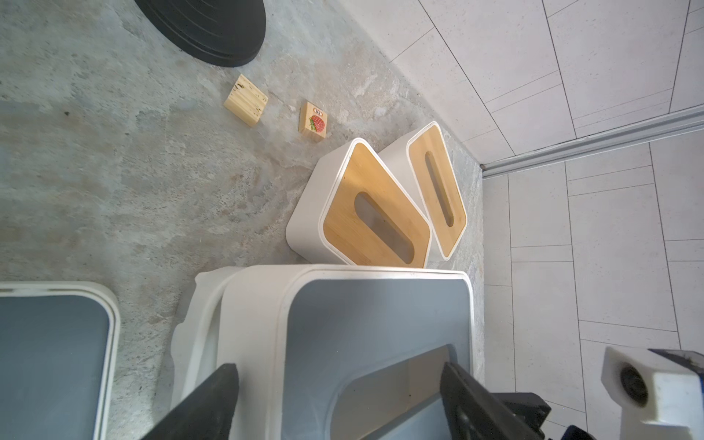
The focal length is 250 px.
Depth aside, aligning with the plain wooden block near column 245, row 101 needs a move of 3.4 inches to the left and 3.4 inches up.
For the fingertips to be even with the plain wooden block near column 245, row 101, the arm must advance 7.4 inches.
